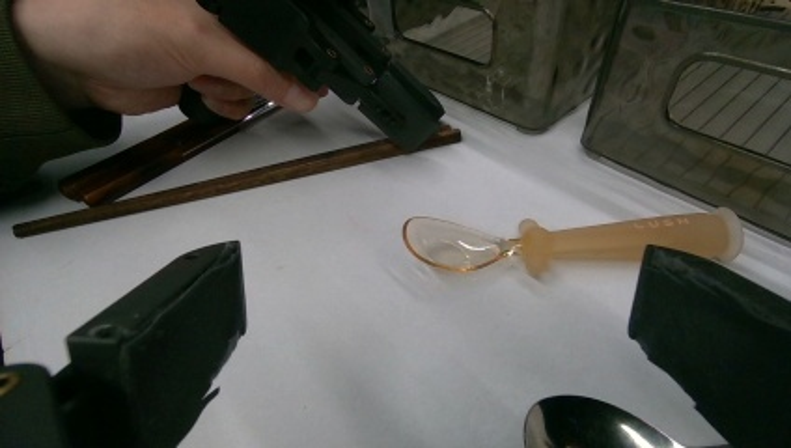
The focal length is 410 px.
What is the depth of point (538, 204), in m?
0.192
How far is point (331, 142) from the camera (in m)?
0.249
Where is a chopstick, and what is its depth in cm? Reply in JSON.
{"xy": [103, 182], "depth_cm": 23.2}
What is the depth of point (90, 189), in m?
0.228
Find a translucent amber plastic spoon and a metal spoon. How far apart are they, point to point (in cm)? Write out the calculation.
Translucent amber plastic spoon: pixel (454, 247), depth ≈ 17.9 cm
Metal spoon: pixel (569, 420), depth ≈ 11.0 cm
Gap in the image plane ≈ 4.9 cm
Depth gap = 17.9 - 11.0 = 6.9 cm
Straight-line distance = sqrt(gap in the image plane^2 + depth gap^2) = sqrt(4.9^2 + 6.9^2) = 8.5 cm
